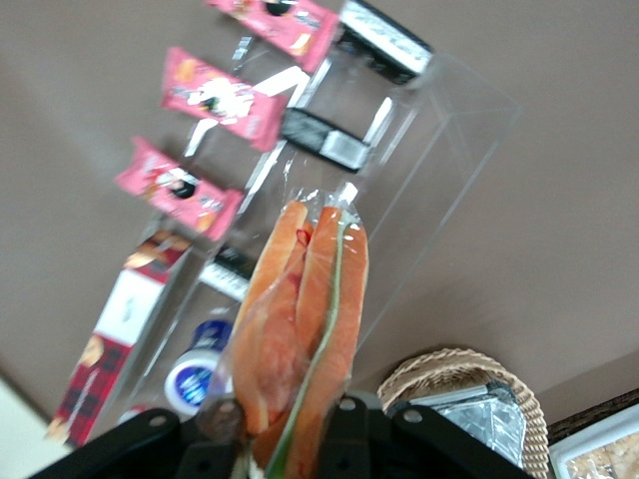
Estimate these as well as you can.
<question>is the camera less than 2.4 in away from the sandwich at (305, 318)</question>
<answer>No</answer>
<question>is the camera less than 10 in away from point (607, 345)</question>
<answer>No</answer>
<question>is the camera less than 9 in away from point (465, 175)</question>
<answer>No</answer>
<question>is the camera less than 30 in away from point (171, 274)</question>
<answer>Yes</answer>
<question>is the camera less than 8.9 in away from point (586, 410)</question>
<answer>No</answer>
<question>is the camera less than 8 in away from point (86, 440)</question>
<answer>No</answer>
